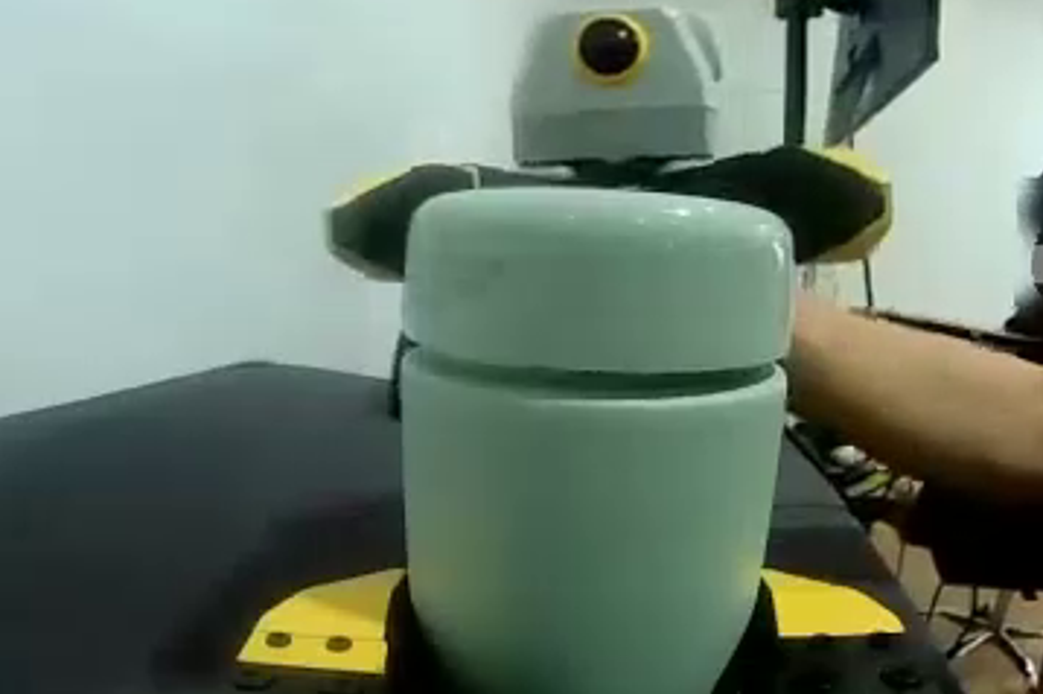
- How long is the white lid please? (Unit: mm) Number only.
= 52
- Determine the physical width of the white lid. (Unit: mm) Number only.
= 21
